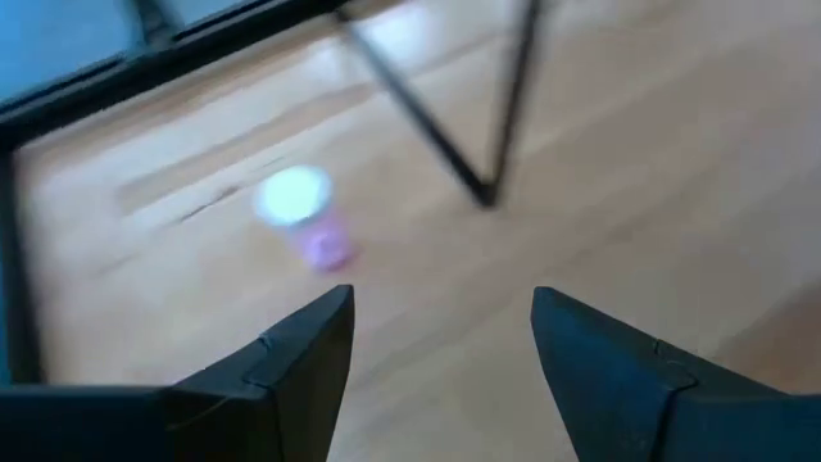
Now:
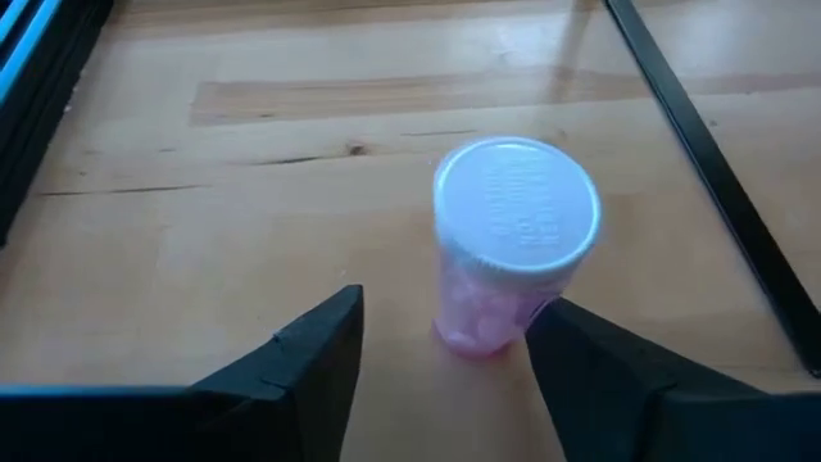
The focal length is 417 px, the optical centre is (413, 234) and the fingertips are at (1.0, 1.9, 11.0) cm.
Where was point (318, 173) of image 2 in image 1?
[210, 215]
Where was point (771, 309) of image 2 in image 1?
[461, 183]
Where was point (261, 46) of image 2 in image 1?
[140, 147]
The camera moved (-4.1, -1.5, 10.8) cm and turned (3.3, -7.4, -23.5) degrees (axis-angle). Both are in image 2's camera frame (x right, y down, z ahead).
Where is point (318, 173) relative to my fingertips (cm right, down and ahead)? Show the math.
In image 1: (210, 215)
Lens distortion: small
Corrected for the turn = (210, 215) rotated by (-3.3, 7.4, 23.5) degrees = (291, 174)
Parallax in x = 291 - 318 = -27 px
Pixels from centre = 291 - 413 = -122 px
Depth = (focal length * move right - pixels from centre * move ahead) / parallax = (417 * (-4.1) - (-122) * 10.8) / (-27) = (-1709.7 - (-1317.6)) / (-27) = -392.1 / (-27) = 14.5 cm
Right of the camera = (x - centre x) * depth / focal length = (318 - 413) * 14.5 / 417 = -3.3 cm
Down from the camera = (y - centre y) * depth / focal length = (173 - 234) * 14.5 / 417 = -2.1 cm
From the fingertips = (right, down, depth) - fingertips = (-3.3, -2.1, 14.5) - (1.0, 1.9, 11.0) = (-4.3, -4.0, 3.5) cm
Between the fingers? no
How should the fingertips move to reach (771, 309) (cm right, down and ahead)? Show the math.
In image 1: (461, 183)
Lens distortion: small
Corrected for the turn = (461, 183) rotated by (-3.3, 7.4, 23.5) degrees = (527, 240)
Parallax in x = 527 - 771 = -244 px
Pixels from centre = 527 - 413 = 114 px
Depth = (focal length * move right - pixels from centre * move ahead) / parallax = (417 * (-4.1) - 114 * 10.8) / (-244) = (-1709.7 - 1231.2) / (-244) = -2940.9 / (-244) = 12.1 cm
Right of the camera ≈ 10.6 cm
Down from the camera ≈ 2.2 cm
From the fingertips = (right, down, depth) - fingertips = (10.6, 2.2, 12.1) - (1.0, 1.9, 11.0) = (9.6, 0.3, 1.1) cm
Between the fingers? no
